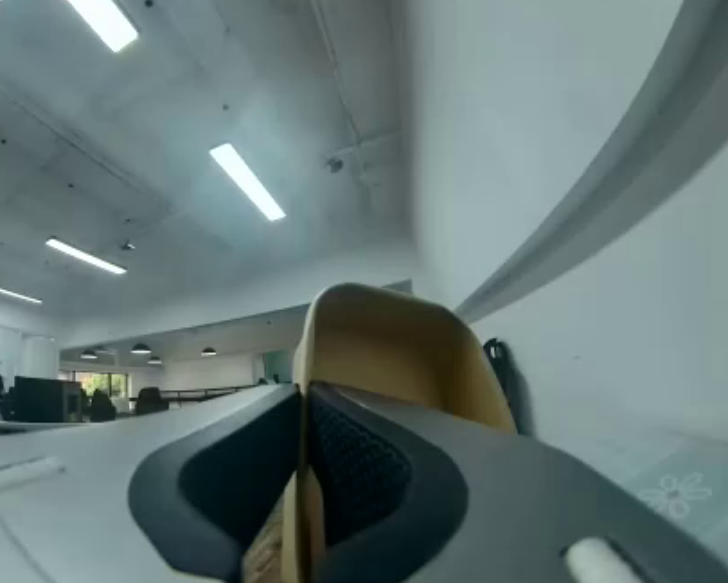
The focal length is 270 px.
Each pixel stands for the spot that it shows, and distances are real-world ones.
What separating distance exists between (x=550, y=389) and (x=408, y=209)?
101.68 inches

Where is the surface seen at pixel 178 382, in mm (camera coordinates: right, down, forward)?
(-5564, 2997, 7084)

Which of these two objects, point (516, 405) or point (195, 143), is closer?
point (516, 405)

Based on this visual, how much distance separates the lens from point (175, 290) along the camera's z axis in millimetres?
4229

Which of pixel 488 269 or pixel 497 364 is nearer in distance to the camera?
pixel 488 269

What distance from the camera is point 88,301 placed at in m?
4.454

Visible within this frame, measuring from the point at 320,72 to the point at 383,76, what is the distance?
19.79 inches

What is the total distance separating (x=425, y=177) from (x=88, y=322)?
289.84 inches

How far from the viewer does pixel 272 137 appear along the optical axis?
7.387 feet

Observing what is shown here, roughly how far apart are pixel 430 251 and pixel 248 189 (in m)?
1.929

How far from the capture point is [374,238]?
12.887ft

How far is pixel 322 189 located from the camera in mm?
3148

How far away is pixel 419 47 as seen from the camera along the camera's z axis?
1.181 meters

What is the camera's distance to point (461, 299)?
86.85 inches

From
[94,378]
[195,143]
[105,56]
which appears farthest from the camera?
[94,378]

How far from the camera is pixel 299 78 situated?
5.665 feet

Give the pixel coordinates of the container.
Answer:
(390, 342)

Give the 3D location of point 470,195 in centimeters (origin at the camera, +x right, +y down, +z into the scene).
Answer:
(59.3, -50.9, 141.9)
